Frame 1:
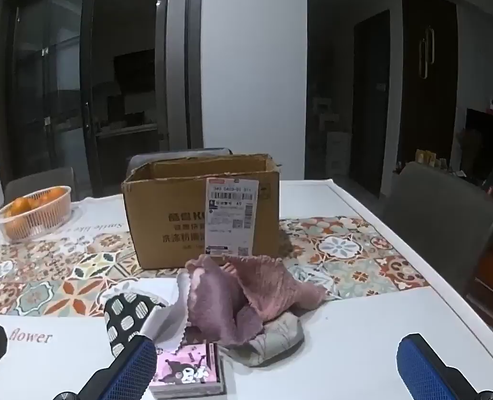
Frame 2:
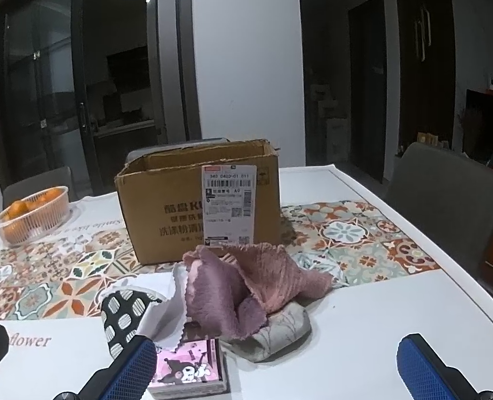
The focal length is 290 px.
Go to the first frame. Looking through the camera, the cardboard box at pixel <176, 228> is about 433 mm away.
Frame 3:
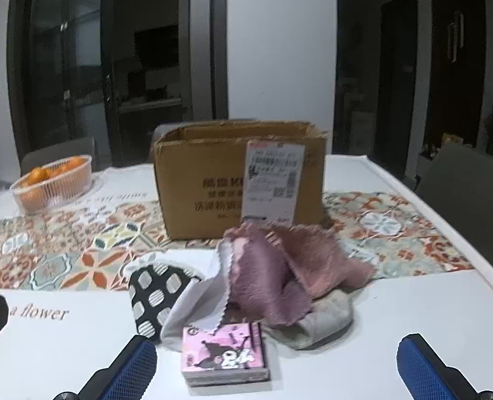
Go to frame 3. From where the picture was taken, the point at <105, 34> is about 1466 mm away.
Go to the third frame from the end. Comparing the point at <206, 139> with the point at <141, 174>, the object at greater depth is the point at <206, 139>.
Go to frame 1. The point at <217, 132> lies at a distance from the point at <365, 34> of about 2544 mm.
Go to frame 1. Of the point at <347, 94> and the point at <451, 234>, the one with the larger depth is the point at <347, 94>.
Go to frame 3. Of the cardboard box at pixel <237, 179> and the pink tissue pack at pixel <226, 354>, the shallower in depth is the pink tissue pack.
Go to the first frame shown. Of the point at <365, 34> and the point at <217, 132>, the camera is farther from the point at <365, 34>.
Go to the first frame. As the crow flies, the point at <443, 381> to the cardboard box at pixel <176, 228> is 407 mm.
